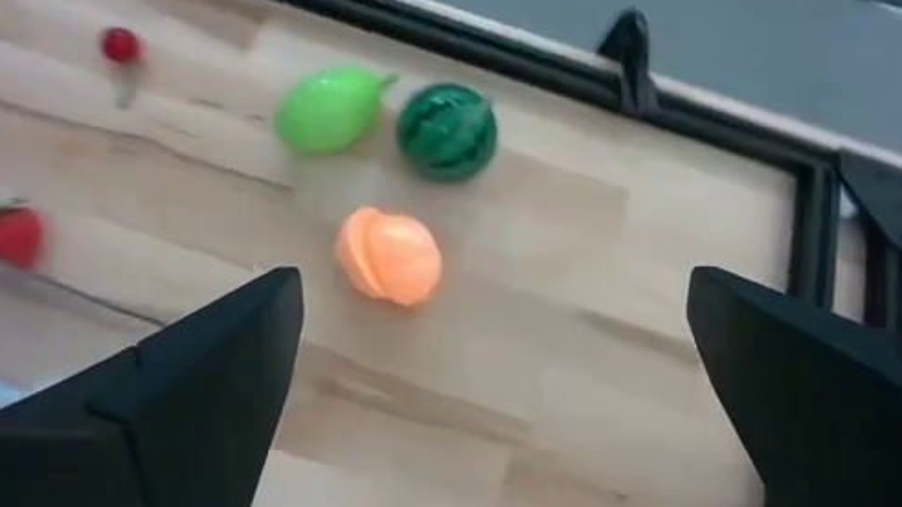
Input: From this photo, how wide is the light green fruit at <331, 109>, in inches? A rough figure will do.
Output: 2 in, roughly.
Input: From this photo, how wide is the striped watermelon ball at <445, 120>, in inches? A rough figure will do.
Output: 2 in, roughly.
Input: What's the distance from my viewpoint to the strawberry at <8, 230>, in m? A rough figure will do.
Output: Roughly 0.33 m from the viewpoint.
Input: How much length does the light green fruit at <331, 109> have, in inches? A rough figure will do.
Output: About 3 in, I think.
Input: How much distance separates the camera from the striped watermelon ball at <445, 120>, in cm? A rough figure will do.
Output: Estimated at 35 cm.
